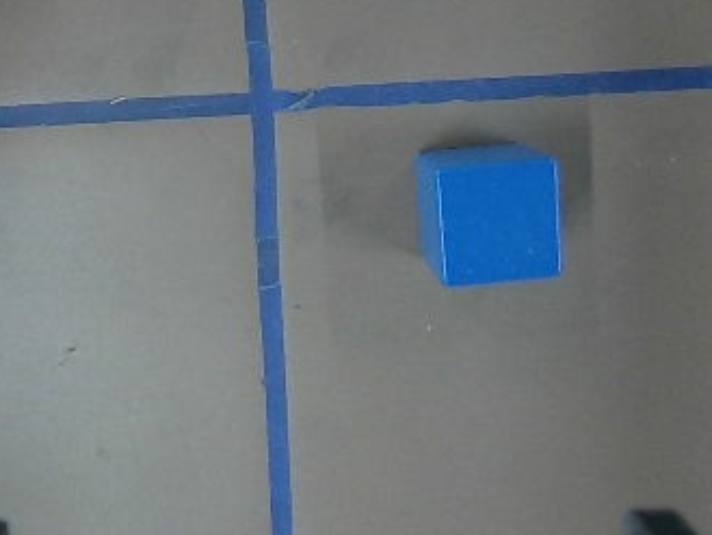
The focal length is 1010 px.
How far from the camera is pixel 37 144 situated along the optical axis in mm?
432

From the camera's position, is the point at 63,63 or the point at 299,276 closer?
the point at 63,63

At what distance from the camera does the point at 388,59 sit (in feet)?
1.44

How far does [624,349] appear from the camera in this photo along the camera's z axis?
1.580 feet

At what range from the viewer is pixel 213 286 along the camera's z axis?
45.5 cm

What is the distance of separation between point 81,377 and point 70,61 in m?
0.14

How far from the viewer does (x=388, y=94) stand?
442 millimetres

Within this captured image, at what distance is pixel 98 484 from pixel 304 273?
139mm

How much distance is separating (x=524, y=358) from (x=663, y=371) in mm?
64

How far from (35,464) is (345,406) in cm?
14.7

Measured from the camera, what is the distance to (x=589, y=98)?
0.45 meters

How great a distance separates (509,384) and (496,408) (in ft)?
0.04

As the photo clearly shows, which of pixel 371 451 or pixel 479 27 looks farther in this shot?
pixel 371 451

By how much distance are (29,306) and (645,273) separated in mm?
279

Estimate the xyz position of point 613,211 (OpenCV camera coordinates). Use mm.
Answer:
(114, -26, 465)

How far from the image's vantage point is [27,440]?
464 millimetres

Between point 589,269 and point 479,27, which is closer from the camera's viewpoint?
point 479,27

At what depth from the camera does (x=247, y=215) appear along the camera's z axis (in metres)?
0.45

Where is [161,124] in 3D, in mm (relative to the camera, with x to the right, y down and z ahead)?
(-86, -63, 435)

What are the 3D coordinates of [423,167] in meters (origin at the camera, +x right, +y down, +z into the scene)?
(0.029, -0.043, 0.437)

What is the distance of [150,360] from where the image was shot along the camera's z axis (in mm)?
461
